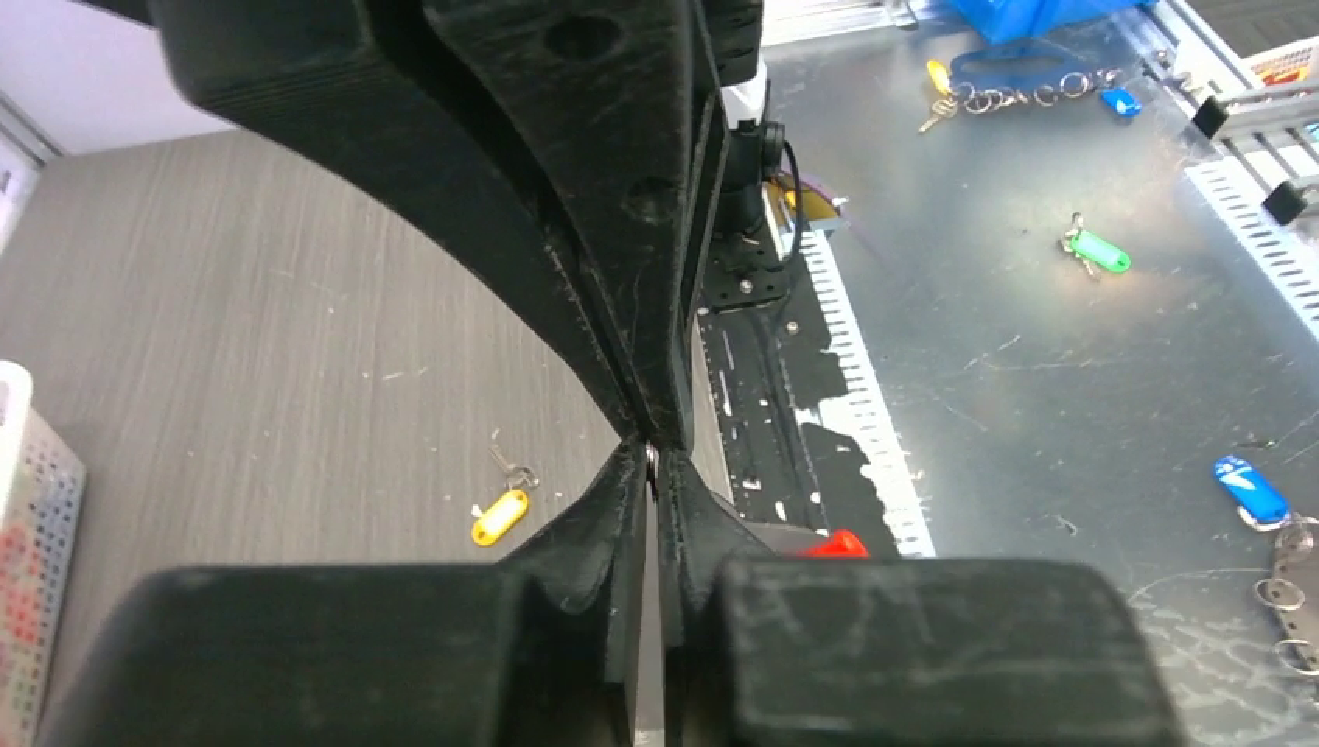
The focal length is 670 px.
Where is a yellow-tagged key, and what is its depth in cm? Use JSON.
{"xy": [506, 509], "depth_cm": 50.0}
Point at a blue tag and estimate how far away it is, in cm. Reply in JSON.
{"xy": [1262, 501], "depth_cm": 44.8}
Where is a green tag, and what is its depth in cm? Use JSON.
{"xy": [1088, 245], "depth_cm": 57.3}
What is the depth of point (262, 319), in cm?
62.3
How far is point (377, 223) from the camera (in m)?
0.674
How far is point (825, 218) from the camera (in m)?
0.621
